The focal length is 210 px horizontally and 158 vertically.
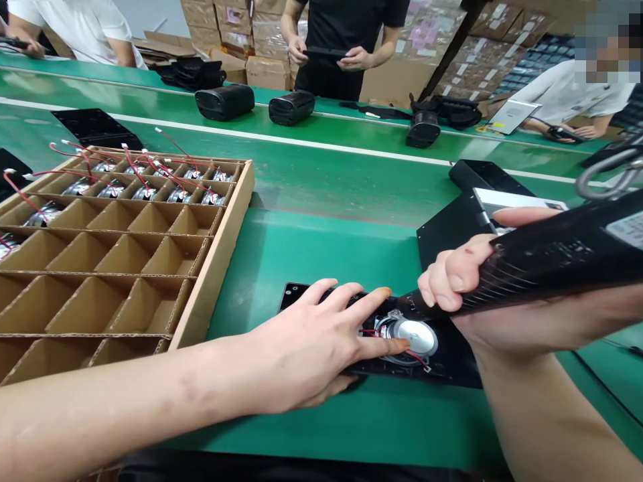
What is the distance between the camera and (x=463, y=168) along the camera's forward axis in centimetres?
56.9

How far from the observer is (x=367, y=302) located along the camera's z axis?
0.21m

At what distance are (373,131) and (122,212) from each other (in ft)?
2.96

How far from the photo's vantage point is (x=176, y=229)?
27.8 centimetres

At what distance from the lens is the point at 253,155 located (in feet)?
1.86

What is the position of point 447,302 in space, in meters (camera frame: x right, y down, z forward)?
(0.082, 0.053, 0.140)

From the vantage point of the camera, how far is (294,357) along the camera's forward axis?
0.15m

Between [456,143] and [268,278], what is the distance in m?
1.23

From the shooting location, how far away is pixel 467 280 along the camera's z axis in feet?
0.42

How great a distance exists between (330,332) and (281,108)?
86.4cm

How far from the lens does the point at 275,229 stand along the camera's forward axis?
37.0 centimetres

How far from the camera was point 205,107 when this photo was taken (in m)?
0.65

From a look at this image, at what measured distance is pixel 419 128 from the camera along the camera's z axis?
730 mm

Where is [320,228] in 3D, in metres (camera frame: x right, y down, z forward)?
(-0.003, -0.031, 0.388)

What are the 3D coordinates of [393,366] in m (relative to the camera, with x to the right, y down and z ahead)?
(0.077, 0.180, 0.229)
